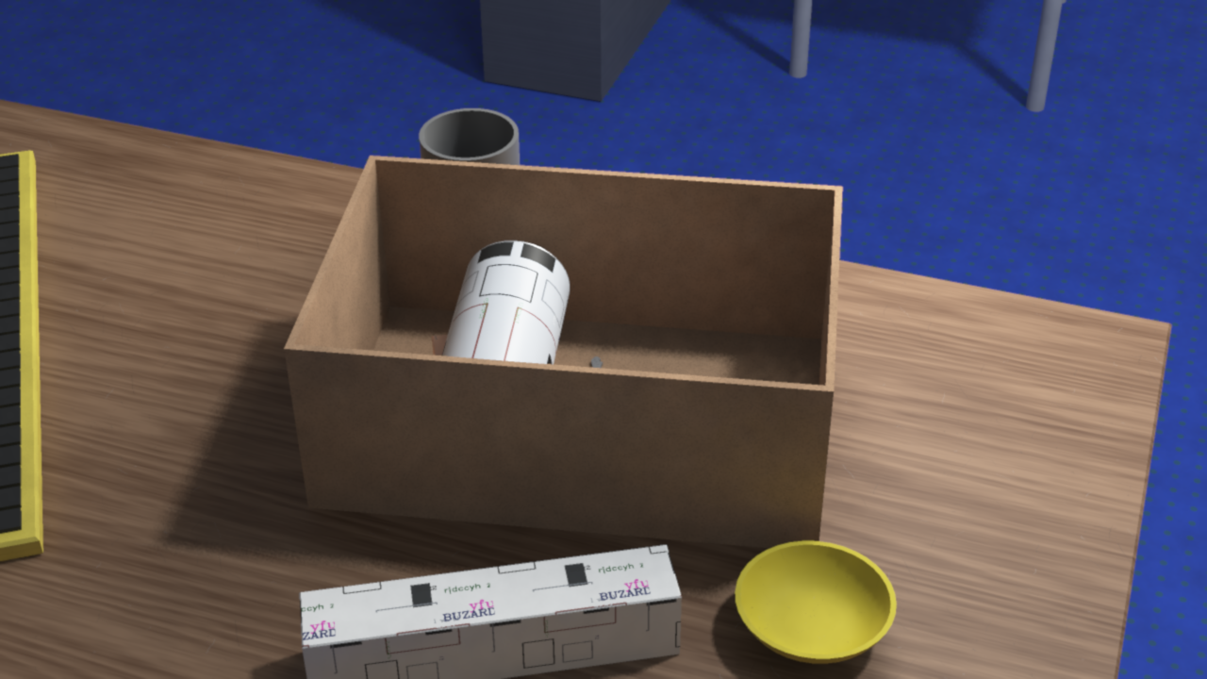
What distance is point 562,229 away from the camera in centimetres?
111.8

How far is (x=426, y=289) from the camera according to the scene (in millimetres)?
1163

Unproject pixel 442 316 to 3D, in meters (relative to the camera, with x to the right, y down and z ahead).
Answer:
(-0.108, -0.016, 1.167)

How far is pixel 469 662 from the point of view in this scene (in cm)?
90.8

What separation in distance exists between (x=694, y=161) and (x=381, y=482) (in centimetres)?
166.7

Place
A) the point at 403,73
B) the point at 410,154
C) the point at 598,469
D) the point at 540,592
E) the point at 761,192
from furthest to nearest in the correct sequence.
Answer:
1. the point at 403,73
2. the point at 410,154
3. the point at 761,192
4. the point at 598,469
5. the point at 540,592

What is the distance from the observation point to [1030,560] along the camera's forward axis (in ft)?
3.240

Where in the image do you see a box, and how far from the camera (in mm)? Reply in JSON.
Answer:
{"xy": [497, 620], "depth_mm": 894}

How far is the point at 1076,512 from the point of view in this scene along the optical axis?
1.018 meters

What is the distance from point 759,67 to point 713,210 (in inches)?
70.53

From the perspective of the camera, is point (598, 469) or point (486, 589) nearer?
point (486, 589)

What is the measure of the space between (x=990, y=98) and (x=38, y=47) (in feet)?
5.162

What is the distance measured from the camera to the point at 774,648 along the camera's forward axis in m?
0.909

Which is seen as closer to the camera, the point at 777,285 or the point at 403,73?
the point at 777,285

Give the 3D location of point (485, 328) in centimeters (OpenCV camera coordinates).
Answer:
(-6.9, -0.6, 101.4)

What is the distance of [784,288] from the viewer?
1.123 m

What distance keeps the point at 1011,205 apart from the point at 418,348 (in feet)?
5.126

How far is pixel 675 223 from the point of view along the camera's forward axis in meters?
1.104
